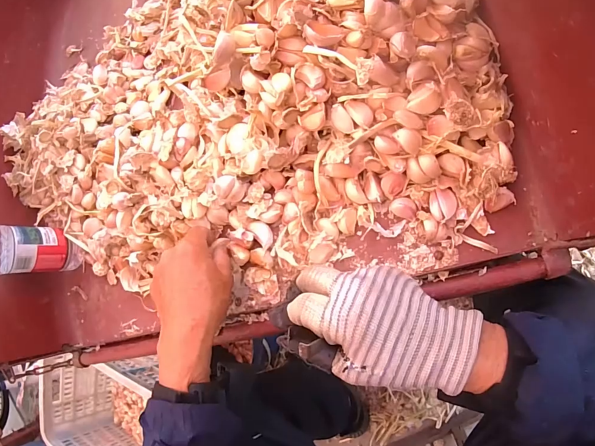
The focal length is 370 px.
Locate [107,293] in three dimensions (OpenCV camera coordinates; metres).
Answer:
(-0.263, 0.089, 0.452)

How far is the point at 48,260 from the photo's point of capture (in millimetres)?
412

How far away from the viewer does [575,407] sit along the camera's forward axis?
170mm

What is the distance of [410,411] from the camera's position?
650 millimetres

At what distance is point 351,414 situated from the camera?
620mm

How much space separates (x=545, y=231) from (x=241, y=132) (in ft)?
0.94

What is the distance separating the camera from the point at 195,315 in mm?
283

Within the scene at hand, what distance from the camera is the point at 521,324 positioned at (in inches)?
8.14

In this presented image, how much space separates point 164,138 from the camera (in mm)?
391

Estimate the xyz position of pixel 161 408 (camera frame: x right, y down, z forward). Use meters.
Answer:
(-0.105, 0.139, 0.240)

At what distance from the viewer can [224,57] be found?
1.032 ft

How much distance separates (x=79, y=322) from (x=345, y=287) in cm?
44.4

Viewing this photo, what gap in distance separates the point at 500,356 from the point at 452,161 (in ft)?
0.54

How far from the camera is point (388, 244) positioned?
324 millimetres

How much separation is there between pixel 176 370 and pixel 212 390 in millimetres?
35

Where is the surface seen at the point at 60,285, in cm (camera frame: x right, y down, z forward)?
(-35.8, 8.1, 46.5)

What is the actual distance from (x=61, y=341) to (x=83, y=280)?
101mm
